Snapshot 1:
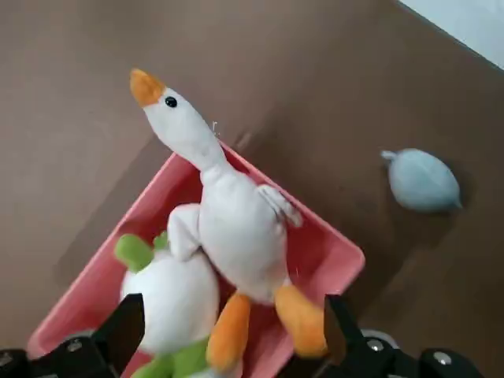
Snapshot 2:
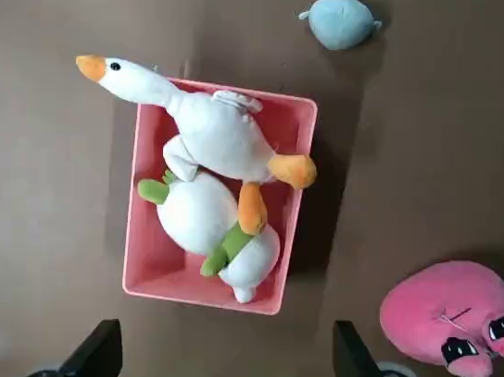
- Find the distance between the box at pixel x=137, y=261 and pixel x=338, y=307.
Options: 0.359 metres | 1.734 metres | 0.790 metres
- 0.359 metres
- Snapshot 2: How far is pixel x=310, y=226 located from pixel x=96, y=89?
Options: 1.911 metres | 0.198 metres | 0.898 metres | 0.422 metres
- 0.422 metres
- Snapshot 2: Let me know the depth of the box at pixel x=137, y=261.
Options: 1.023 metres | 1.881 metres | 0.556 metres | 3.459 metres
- 0.556 metres
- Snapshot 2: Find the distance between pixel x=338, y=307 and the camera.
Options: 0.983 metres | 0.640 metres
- 0.640 metres
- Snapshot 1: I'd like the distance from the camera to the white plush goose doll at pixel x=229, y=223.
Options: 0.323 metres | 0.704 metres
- 0.323 metres
